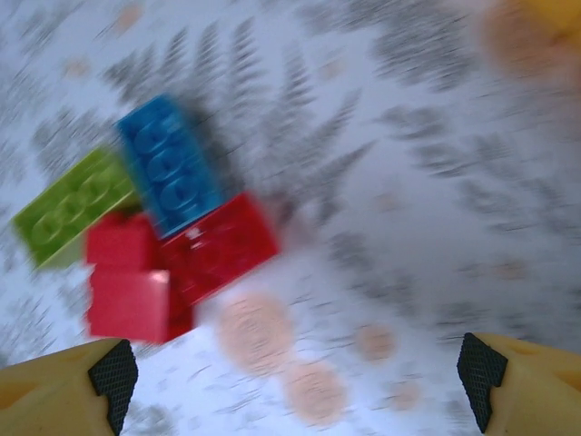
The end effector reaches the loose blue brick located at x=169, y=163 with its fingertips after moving 2.3 inches to the left, 0.9 inches up and 3.7 inches forward.
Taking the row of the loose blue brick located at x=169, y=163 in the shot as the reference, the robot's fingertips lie below it.
